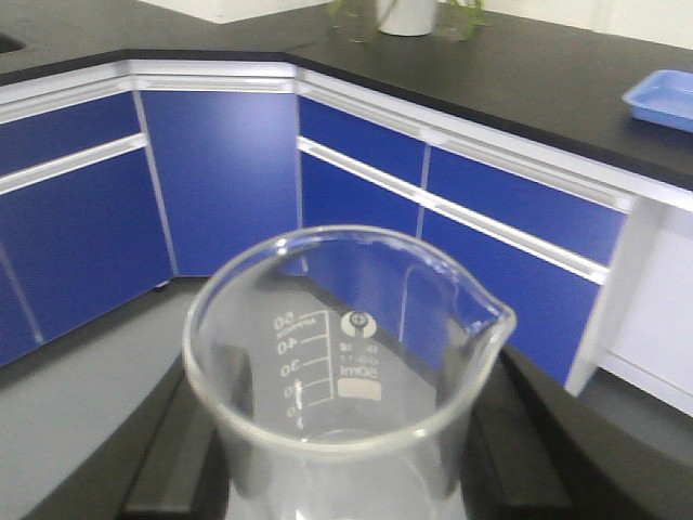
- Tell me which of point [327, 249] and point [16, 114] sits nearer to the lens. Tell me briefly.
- Looks like point [327, 249].
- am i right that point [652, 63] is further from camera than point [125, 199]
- Nope
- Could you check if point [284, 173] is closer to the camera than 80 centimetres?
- Nope
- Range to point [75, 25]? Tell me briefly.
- Depth: 136 centimetres.
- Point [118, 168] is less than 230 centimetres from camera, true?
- Yep
